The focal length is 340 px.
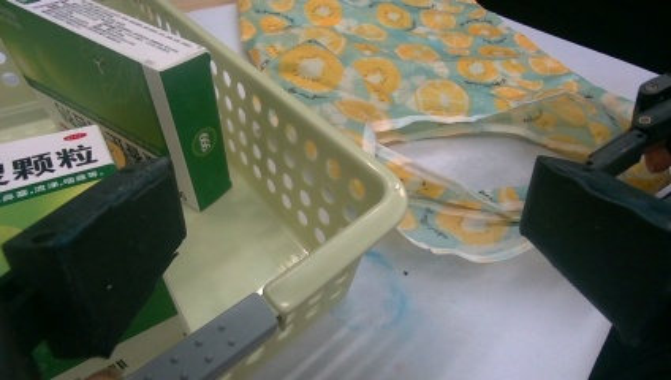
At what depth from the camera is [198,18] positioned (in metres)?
0.399

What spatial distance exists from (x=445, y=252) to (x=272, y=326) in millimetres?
150

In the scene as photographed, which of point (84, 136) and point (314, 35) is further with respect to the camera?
point (314, 35)

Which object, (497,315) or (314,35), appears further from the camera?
(314,35)

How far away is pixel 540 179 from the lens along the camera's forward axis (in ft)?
0.241

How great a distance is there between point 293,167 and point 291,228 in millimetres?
45

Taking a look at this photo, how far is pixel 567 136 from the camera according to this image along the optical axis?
297 millimetres

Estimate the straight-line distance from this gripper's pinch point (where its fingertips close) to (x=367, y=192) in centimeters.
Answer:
3.3

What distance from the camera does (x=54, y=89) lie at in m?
0.202

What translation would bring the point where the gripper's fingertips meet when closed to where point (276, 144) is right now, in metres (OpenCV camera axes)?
(-0.036, -0.020, 0.075)

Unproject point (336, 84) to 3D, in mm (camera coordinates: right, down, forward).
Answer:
(0, -92, 299)

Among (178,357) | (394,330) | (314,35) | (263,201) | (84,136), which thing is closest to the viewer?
(178,357)

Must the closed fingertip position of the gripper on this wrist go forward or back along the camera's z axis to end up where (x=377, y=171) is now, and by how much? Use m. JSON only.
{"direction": "forward", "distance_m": 0.025}

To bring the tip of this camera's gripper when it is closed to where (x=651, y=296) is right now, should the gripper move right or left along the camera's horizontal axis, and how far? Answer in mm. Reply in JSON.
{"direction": "right", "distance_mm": 46}

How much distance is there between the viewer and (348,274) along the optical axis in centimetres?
15.7

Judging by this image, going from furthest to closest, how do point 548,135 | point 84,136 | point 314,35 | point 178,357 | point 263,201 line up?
1. point 314,35
2. point 548,135
3. point 263,201
4. point 84,136
5. point 178,357

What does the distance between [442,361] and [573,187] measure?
134 millimetres

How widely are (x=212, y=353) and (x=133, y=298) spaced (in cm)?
2.5

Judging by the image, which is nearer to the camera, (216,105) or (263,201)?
(216,105)

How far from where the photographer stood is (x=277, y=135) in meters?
0.174

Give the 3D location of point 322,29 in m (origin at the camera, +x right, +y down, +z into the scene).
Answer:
(-0.016, -0.187, 0.397)

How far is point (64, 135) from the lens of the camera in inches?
5.15

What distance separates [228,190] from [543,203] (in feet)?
0.611

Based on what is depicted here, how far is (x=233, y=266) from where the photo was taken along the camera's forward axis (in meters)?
0.188

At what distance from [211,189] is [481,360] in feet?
0.572

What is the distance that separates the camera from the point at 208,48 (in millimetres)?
194

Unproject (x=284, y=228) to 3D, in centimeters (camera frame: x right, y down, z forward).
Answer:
(-3.1, 2.3, 20.7)
